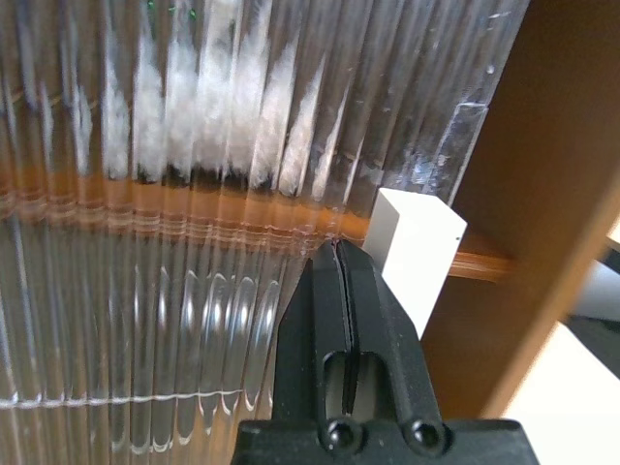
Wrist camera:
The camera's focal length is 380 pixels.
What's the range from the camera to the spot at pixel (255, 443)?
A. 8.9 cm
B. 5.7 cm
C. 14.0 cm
B
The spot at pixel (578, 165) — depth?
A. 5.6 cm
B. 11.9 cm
B
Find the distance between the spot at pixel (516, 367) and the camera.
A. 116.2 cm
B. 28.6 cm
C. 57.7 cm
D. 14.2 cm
D
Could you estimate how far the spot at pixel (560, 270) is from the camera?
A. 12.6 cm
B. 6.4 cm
A
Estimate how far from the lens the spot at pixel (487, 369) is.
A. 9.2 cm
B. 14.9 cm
B
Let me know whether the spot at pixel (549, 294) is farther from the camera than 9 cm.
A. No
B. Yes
B
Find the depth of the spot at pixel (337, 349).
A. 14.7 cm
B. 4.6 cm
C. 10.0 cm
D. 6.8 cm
D
